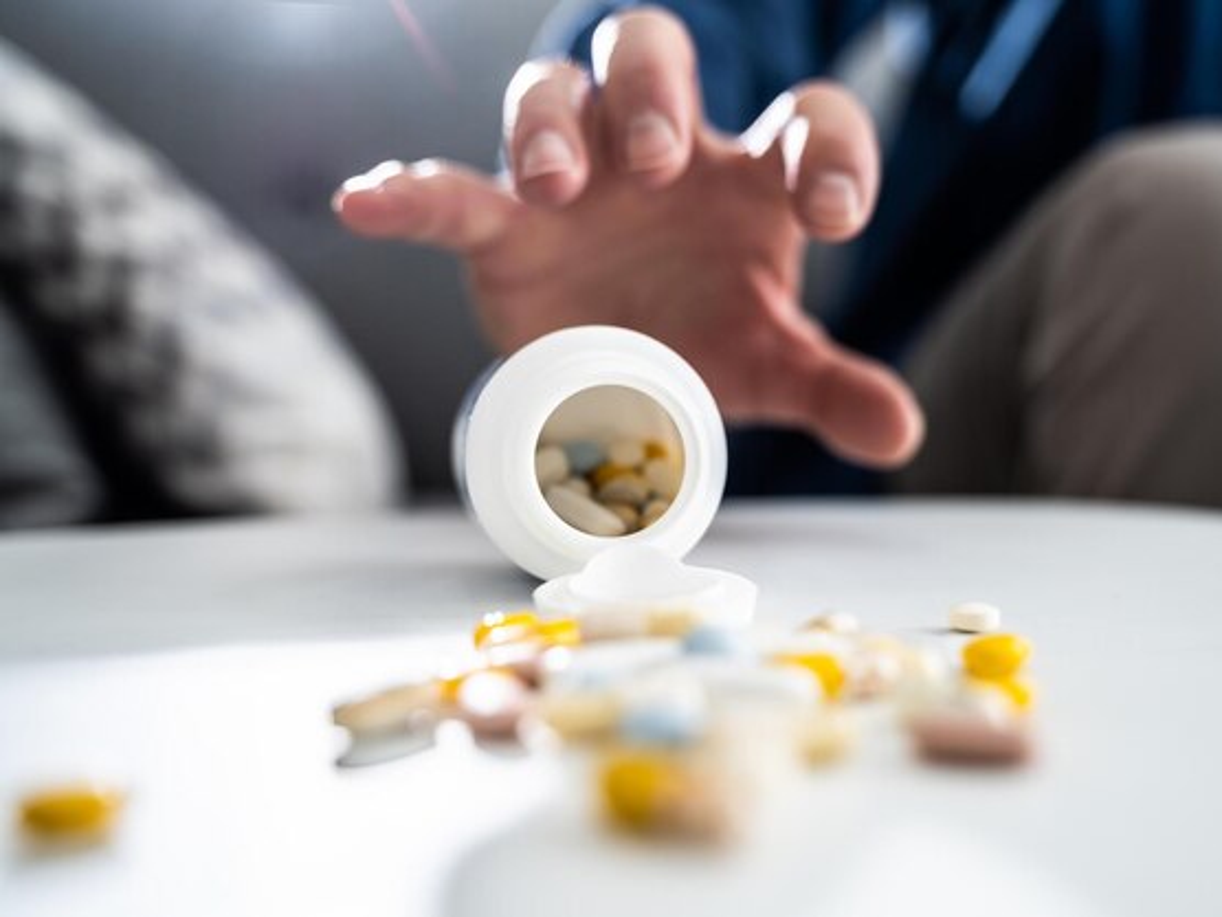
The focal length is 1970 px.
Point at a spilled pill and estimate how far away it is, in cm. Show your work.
Position in the image: (71, 810)
Endpoints: (20, 816), (121, 805)
Span in the image = √((121 - 20)² + (816 - 805)²) = 102 px
True span ≈ 1.5 cm
Distance = focal length · true span / span in the image = 1970 · 1.5 / 102 = 29.0 cm
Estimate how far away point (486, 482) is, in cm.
39.7
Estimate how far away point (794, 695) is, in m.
0.30
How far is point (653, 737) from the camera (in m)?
0.29
